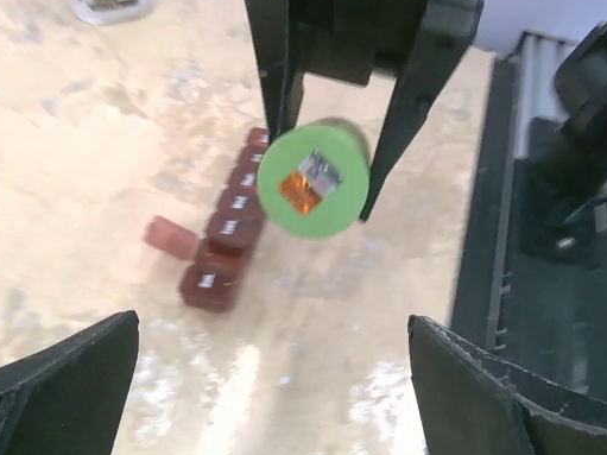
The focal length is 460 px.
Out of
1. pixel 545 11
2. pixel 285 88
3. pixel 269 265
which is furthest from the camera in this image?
pixel 545 11

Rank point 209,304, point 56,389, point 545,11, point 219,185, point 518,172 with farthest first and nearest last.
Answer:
1. point 545,11
2. point 518,172
3. point 219,185
4. point 209,304
5. point 56,389

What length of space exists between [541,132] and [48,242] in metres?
0.517

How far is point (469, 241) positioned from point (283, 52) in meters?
0.283

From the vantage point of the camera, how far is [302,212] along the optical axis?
207 mm

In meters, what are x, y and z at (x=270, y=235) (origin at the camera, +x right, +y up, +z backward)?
(-0.030, -0.008, -0.416)

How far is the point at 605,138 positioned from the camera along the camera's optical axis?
0.378m

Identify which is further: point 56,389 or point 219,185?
point 219,185

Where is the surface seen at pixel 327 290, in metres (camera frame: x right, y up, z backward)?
(0.020, -0.053, -0.386)

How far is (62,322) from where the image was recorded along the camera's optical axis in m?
0.348

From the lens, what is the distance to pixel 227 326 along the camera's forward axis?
35.8cm

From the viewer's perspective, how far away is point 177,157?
466mm

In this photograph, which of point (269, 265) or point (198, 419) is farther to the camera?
point (269, 265)

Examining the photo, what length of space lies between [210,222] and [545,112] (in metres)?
0.422

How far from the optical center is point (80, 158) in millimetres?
455

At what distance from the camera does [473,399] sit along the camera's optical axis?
0.096 meters

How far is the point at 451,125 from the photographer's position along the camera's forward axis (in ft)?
1.753

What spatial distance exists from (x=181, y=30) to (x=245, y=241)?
1.204 feet

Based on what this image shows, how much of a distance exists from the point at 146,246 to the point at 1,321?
0.401 feet

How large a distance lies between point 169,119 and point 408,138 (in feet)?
1.108

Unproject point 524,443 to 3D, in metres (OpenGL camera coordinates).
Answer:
(0.037, -0.036, -0.075)

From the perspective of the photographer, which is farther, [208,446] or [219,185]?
[219,185]

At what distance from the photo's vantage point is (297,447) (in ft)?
1.007
